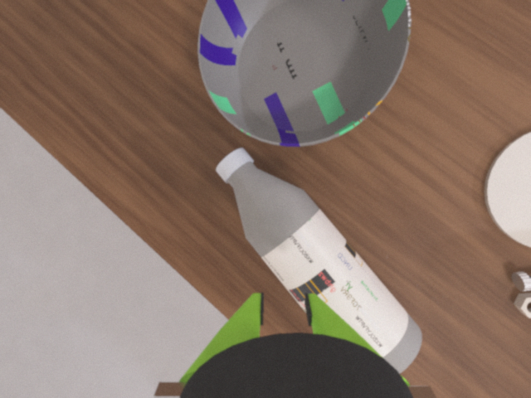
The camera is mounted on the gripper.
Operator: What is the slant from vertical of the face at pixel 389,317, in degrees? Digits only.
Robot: 46
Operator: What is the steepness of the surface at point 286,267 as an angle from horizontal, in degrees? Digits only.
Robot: 24
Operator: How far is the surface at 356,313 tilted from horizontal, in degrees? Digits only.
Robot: 11
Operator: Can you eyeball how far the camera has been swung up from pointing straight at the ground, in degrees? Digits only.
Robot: 12
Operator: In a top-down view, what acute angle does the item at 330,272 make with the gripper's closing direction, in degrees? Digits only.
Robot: 49
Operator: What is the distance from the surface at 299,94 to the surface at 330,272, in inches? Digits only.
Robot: 6
